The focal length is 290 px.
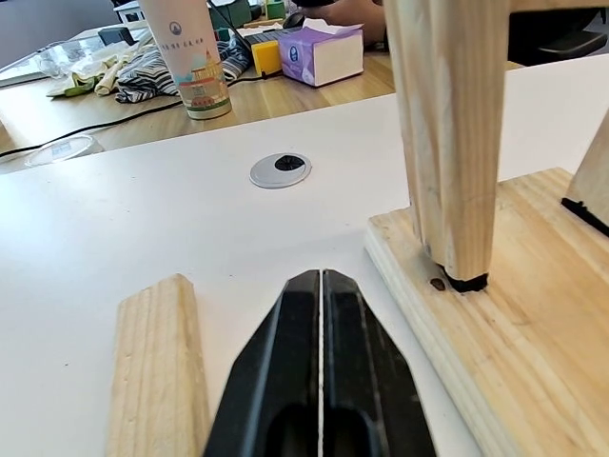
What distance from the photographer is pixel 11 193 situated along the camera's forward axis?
295mm

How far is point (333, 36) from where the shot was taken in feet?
1.418

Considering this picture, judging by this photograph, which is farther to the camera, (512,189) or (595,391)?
(512,189)

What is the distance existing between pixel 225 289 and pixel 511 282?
0.154 meters

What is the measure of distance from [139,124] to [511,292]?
50.0cm

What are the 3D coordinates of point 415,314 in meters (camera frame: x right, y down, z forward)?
(0.049, 0.031, 0.140)

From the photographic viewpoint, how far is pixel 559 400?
0.328ft

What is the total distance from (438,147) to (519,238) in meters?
0.090

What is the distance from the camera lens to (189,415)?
0.118m

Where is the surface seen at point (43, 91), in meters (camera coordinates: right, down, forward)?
(-0.573, -0.337, 0.603)

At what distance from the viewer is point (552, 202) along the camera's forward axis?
0.170m

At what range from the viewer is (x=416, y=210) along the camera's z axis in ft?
0.424

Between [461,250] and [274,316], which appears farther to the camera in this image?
[461,250]

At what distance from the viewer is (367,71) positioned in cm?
48.2

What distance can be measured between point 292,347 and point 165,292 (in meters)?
0.131

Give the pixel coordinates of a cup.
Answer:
[191, 57]

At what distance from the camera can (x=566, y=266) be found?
13.8 centimetres

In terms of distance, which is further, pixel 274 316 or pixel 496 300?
pixel 496 300
